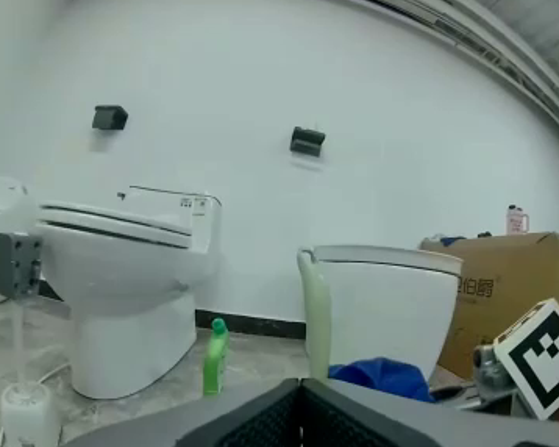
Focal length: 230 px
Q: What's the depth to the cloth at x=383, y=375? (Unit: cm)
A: Roughly 16.0 centimetres from the viewpoint.
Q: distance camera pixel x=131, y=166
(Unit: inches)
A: I'd estimate 47.6 inches.
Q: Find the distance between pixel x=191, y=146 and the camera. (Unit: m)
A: Roughly 1.255 metres.
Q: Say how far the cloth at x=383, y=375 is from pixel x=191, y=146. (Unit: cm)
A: I'd say 134.9 centimetres.
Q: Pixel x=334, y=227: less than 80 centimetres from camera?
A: no
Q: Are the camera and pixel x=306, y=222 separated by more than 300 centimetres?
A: no
